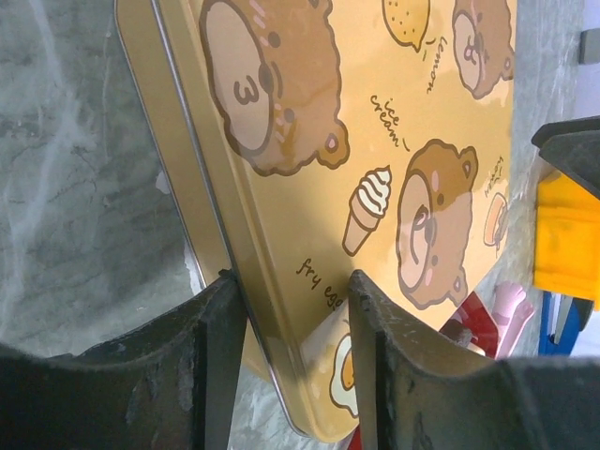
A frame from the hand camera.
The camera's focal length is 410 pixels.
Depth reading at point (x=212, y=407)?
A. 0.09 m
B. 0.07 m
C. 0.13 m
A
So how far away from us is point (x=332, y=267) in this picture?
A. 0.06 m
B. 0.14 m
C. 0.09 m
B
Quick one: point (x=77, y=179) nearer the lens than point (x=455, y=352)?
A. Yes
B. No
B
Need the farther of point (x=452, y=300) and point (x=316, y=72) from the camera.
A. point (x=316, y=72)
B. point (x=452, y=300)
B
